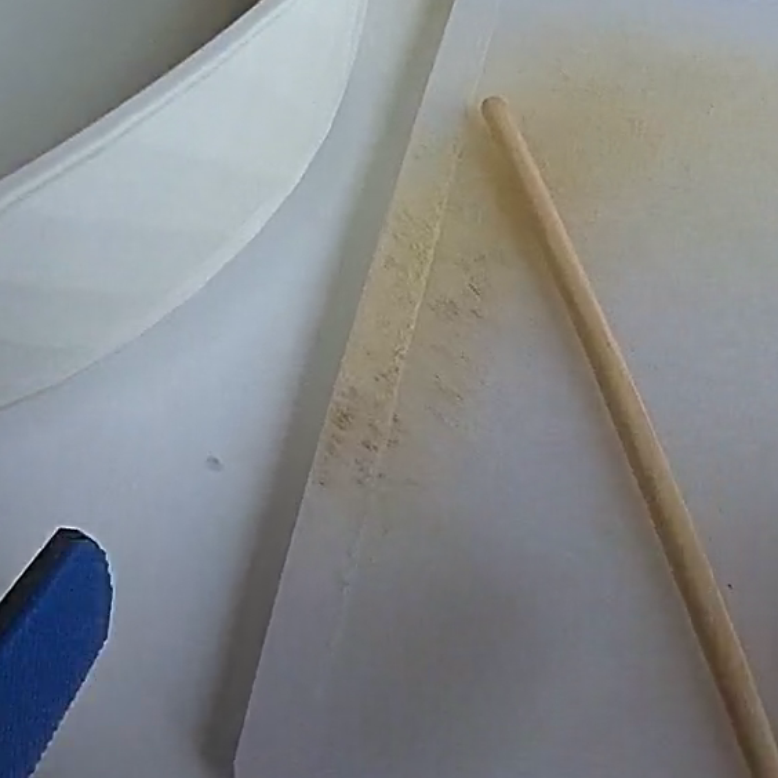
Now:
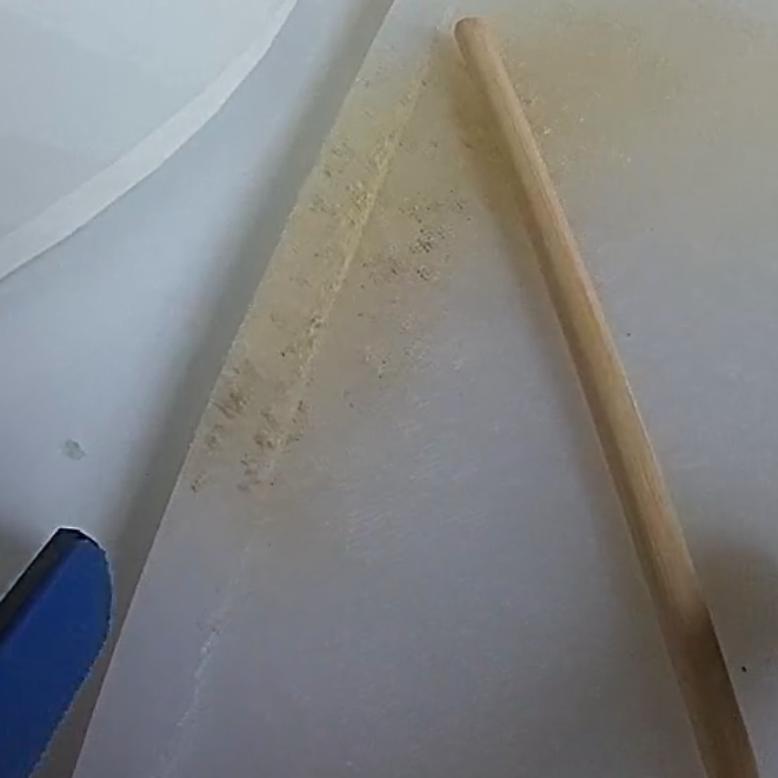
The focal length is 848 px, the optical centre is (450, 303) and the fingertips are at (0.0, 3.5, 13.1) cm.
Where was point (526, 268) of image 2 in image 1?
[554, 304]
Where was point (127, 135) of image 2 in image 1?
[232, 222]
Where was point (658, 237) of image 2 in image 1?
[653, 272]
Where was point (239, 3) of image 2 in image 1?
[309, 110]
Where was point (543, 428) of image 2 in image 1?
[575, 429]
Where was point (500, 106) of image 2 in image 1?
[523, 173]
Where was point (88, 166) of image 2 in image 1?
[204, 248]
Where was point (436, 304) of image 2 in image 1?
[488, 336]
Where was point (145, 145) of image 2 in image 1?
[245, 225]
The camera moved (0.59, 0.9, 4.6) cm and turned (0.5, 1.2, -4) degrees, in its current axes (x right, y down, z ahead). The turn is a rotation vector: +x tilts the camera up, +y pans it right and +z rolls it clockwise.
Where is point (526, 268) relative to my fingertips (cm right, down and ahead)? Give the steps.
In image 1: (554, 304)
Lens distortion: small
With the camera's turn undone = (554, 304) rotated by (-0.5, -1.2, 4) degrees = (535, 318)
Parallax in y = 318 − 268 = 50 px
Pixels from centre = 318 − 303 = 15 px
Depth = (focal length × move down − pixels from centre × move ahead) ÷ parallax = (848 × 0.9 − 15 × 4.6) ÷ 50 = (763.2 − 69) ÷ 50 = 694.2 ÷ 50 = 13.9 cm
Right of the camera = (x − centre x) × depth ÷ focal length = (526 − 450) × 13.9 ÷ 848 = 1.2 cm
Down from the camera = (y − centre y) × depth ÷ focal length = (268 − 303) × 13.9 ÷ 848 = -0.6 cm
Offset = (right, down, depth) − fingertips = (1.2, -0.6, 13.9) − (0.0, 3.5, 13.1) = (1.2, -4.1, 0.8) cm
Would closing now pinch that exact spot? no
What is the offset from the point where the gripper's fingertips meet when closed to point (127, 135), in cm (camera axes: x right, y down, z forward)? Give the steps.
In image 1: (232, 222)
Lens distortion: too large to triangulate
Depth by eye ≈ 13.9 cm
Right of the camera ≈ -5.7 cm
Down from the camera ≈ -2.9 cm
Offset = (right, down, depth) − fingertips = (-5.7, -2.9, 13.9) − (0.0, 3.5, 13.1) = (-5.7, -6.4, 0.8) cm
Would closing now pinch that exact spot? no
